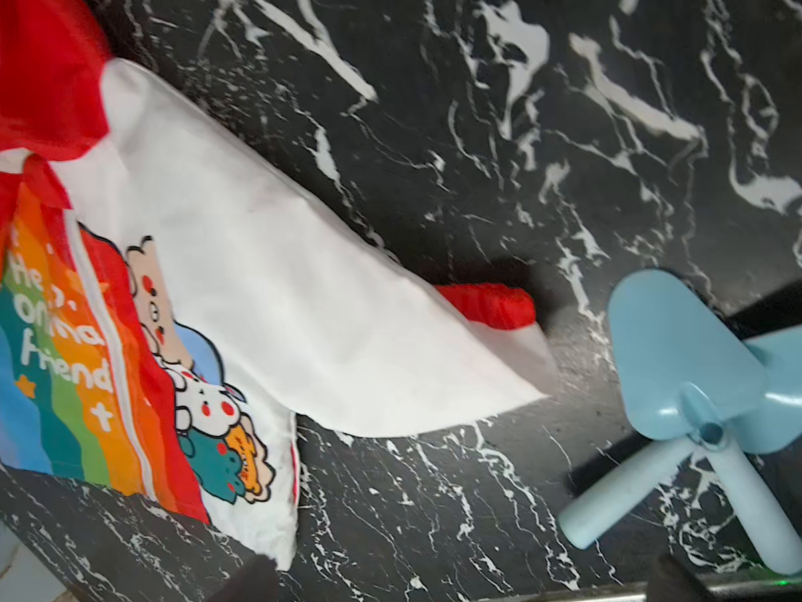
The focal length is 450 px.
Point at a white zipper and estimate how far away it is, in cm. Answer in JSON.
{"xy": [82, 261], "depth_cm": 35.0}
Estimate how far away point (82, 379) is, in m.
0.41
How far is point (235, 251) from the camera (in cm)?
28.7
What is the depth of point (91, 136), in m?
0.29
